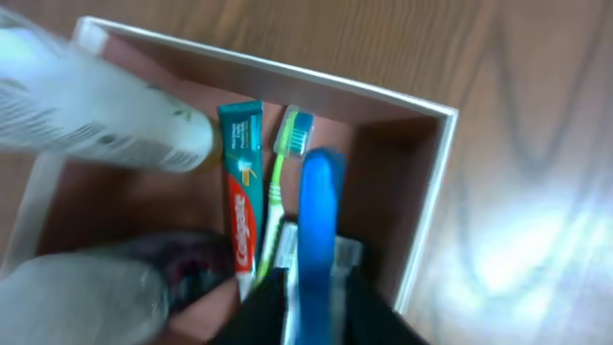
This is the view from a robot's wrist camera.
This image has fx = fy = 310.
how far left or right do the fingers have to go to be in line with the container located at (92, 205)
[a] left: 147 millimetres [b] right: 147 millimetres
=> a
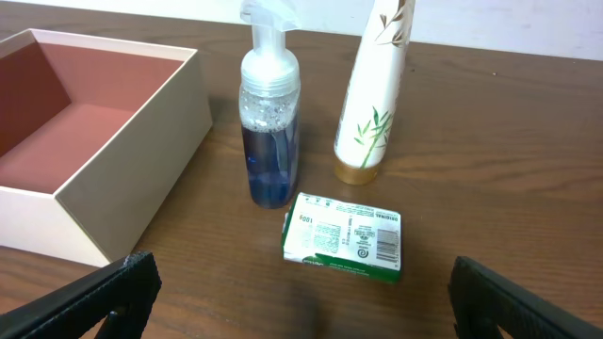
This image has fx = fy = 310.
how far left or right do the fingers have to go to be in line with the white printed tube
[a] right: 56 millimetres [b] left: 56 millimetres
=> a
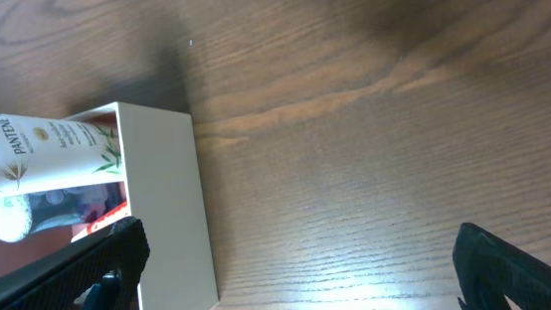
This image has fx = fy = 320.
how far left or right do the fingers have to go to be in line with the white printed tube
[a] right: 169 millimetres [b] left: 169 millimetres
=> b
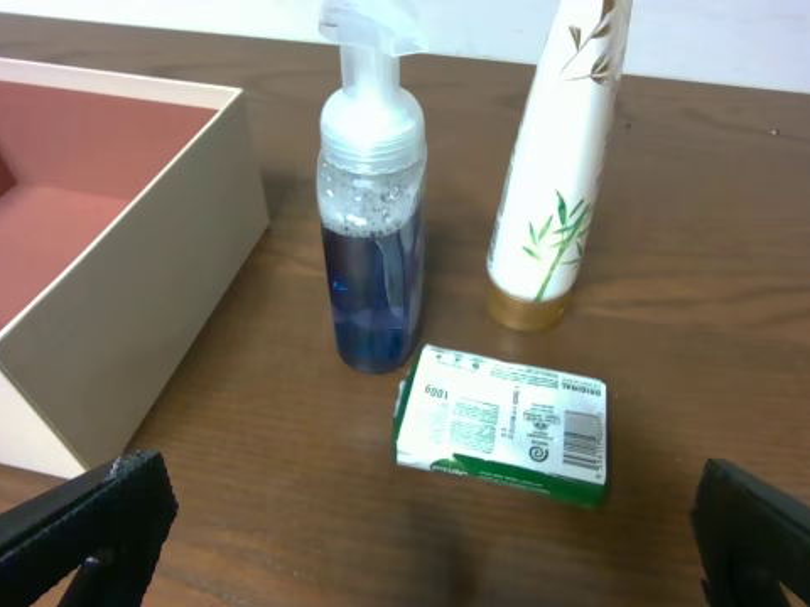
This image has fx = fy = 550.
how far left or right do the fingers have to go to be in line with the green-and-white packet
[a] left: 33 millimetres [b] right: 33 millimetres
=> b
